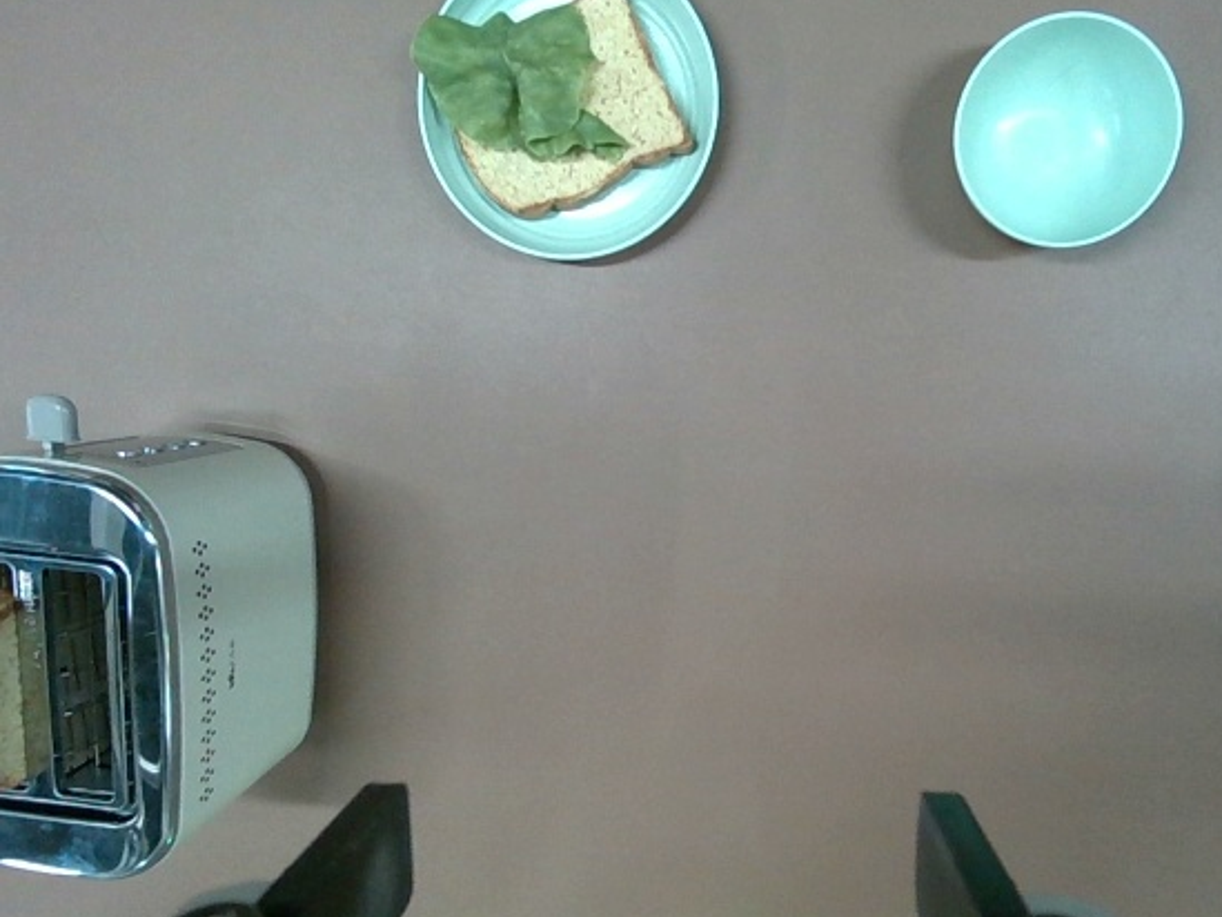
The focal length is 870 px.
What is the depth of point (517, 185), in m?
0.574
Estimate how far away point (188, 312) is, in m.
0.626
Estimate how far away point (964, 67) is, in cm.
56.4
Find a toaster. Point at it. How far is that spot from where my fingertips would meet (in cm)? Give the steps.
Where the fingertips would meet: at (665, 838), depth ≈ 16.4 cm
Toaster: at (156, 553), depth ≈ 47.0 cm
Forward = object depth - fingertip depth = 47.0 - 16.4 = 30.6 cm
Right of the fingertips ≈ -29.9 cm
Down from the fingertips ≈ -4.0 cm
Total distance = √(forward² + right² + down²) = √(30.6² + (-29.9)² + (-4.0)²) = 43.0 cm
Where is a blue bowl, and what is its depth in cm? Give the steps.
Location: (1071, 107)
Edges: (989, 51), (1147, 209)
Apparent size = √((1147 - 989)² + (209 - 51)²) = 223 px
Real size ≈ 13.6 cm
Distance from the camera = focal length · real size / apparent size = 870 · 13.6 / 223 = 53.1 cm
